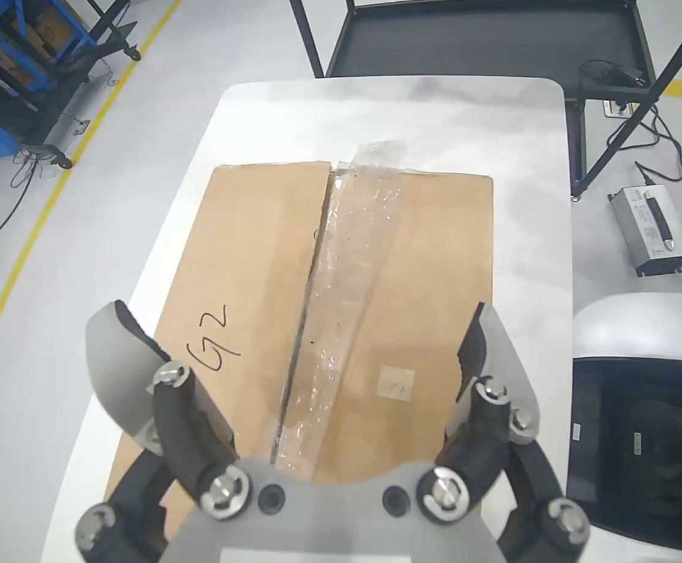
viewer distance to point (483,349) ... 0.103 m.
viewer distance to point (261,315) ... 0.206 m.
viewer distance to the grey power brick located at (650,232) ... 0.800 m.
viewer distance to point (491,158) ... 0.406 m.
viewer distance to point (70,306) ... 1.303 m.
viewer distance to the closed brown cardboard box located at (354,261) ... 0.207 m.
